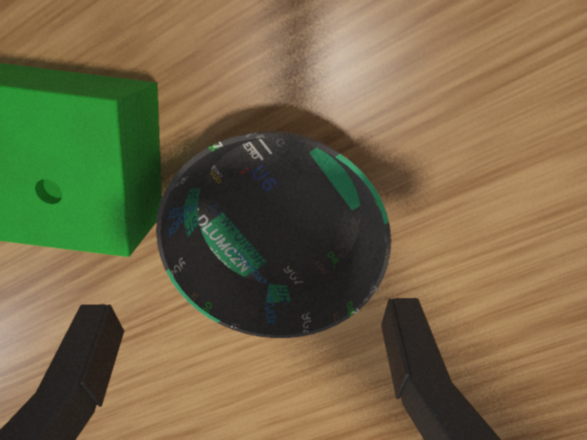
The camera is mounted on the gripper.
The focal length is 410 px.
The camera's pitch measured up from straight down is 27°.
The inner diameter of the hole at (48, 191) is 11 mm.
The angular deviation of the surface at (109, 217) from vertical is 90°.
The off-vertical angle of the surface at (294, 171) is 90°.
